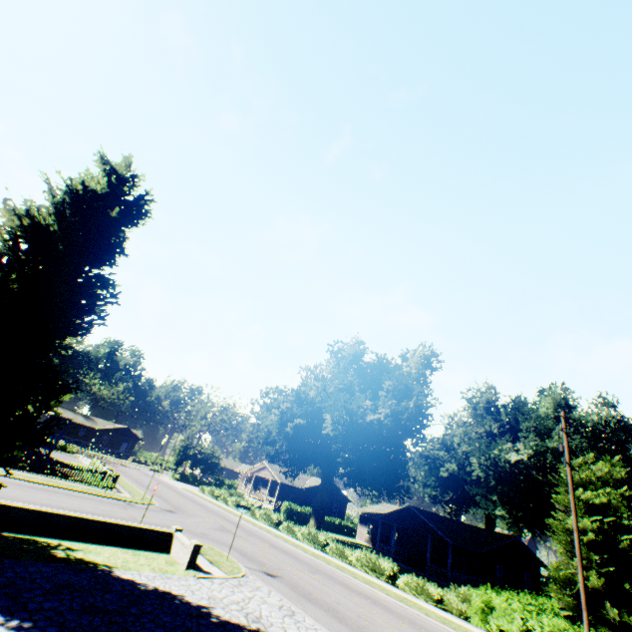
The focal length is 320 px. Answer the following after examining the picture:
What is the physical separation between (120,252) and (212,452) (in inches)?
2256

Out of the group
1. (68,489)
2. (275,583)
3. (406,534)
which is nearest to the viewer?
(275,583)

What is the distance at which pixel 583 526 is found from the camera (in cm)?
2433

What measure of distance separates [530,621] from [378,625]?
9228 mm

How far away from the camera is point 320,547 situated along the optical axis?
27713mm

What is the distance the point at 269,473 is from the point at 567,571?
38.5 metres

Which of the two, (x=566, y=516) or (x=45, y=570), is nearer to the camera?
(x=45, y=570)

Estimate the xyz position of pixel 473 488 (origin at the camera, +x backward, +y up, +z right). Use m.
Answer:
(-44.72, -24.45, 22.08)

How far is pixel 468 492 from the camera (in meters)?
47.0

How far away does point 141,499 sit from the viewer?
86.1 feet

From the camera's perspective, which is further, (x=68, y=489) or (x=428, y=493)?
(x=428, y=493)

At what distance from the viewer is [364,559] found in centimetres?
2414

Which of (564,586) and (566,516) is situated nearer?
(564,586)

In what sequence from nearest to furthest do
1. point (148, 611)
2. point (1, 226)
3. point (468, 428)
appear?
point (148, 611) → point (1, 226) → point (468, 428)

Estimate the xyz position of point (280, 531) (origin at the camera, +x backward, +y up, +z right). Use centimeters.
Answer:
(-3177, -2165, -352)

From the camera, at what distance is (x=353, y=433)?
29993 millimetres

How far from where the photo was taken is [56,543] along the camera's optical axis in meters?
12.1

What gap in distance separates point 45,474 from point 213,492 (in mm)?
24290

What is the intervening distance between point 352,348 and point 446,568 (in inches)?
1022

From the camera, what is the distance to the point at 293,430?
34210 mm

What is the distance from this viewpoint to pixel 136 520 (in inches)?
760

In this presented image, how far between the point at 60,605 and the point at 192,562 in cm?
650

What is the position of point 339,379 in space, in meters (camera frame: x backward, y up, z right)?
(-39.41, -7.96, 2.91)
